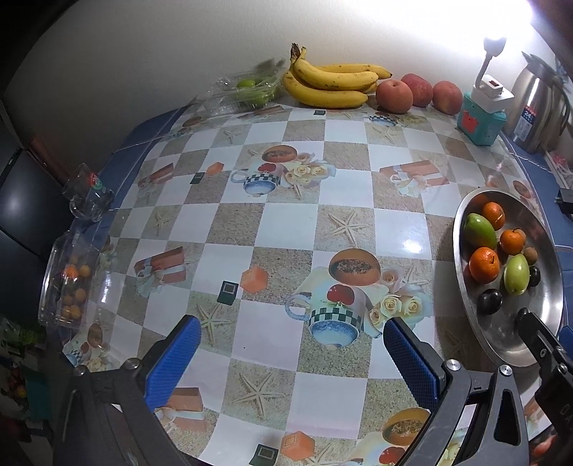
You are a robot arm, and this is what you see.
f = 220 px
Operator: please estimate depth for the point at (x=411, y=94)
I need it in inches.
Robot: 11.1 inches
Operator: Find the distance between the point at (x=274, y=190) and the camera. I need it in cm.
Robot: 27.9 centimeters
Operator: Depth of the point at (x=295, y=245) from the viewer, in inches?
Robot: 9.4 inches
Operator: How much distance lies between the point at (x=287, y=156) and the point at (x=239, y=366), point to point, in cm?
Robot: 28.2 centimeters
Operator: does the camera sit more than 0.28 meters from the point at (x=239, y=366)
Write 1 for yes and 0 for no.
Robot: 0
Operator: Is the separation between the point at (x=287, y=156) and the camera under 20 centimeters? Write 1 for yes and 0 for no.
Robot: 0
